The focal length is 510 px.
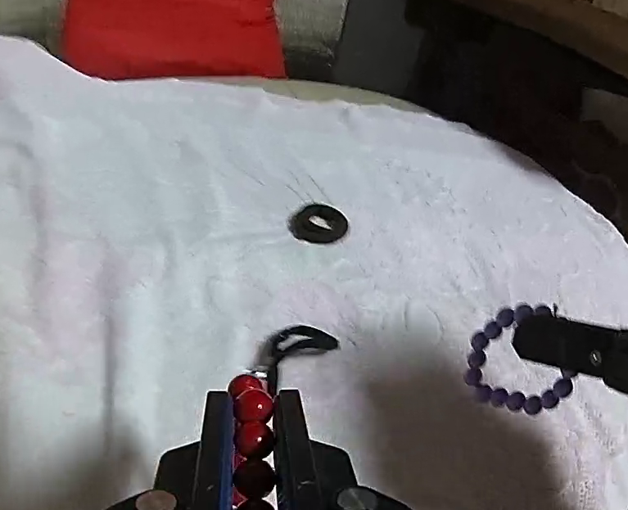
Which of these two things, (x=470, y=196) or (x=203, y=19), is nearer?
(x=470, y=196)

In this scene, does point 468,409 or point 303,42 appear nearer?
point 468,409

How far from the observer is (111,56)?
74.2 cm

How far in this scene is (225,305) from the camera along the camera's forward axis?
307 mm

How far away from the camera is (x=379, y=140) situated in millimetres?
590

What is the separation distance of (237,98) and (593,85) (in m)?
0.708

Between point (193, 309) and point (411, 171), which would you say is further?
point (411, 171)

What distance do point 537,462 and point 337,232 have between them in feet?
0.731

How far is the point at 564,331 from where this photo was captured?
7.10 inches

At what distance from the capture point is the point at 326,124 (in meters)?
0.597

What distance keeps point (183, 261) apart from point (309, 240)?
0.097 m

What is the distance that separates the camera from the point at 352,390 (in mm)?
277

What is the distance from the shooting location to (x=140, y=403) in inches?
9.39

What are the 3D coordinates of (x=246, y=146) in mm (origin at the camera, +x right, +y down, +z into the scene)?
(-67, -110, 502)

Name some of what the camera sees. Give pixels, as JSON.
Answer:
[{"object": "red bracelet", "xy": [252, 480]}]

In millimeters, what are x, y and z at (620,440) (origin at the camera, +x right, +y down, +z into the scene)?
(219, 124, 289)

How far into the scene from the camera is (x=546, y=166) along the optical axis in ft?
3.190

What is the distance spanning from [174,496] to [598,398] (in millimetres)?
340
